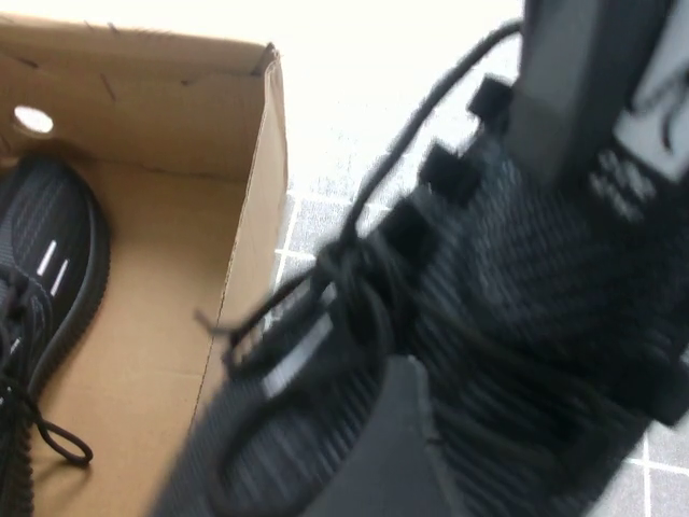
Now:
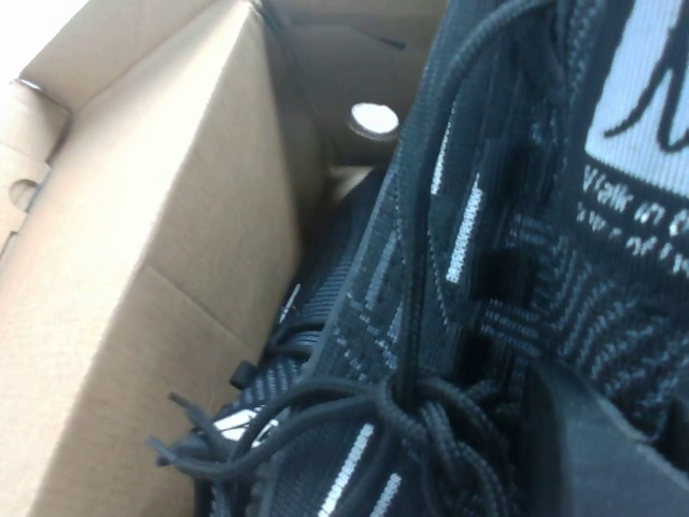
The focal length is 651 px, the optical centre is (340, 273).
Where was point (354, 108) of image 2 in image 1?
[17, 109]
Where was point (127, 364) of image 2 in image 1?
out of view
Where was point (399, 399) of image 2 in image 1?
out of view
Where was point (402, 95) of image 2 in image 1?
[52, 104]
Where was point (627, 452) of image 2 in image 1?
on the gripper
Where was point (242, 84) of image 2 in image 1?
out of view
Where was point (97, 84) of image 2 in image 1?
out of view
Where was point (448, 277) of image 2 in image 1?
out of view
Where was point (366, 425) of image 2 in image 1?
out of view
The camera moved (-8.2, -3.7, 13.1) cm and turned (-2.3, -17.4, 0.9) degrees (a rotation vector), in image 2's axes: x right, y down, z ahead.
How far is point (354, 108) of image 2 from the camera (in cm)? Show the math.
Same point in image 1: (17, 109)
Lens distortion: small
Without the rotation = (17, 109) rotated by (2.3, 17.4, -0.9) degrees = (233, 101)
Parallax in x = 233 - 354 = -121 px
Pixels from centre = 233 - 340 = -107 px
Depth = (focal length × move right - pixels from centre × move ahead) / parallax = (651 × (-8.2) - (-107) × 13.1) / (-121) = (-5338.2 - (-1401.7)) / (-121) = -3936.5 / (-121) = 32.5 cm
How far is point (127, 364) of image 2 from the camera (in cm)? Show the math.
Same point in image 1: out of view, so can't triangulate
Depth by eye ≈ 21.7 cm
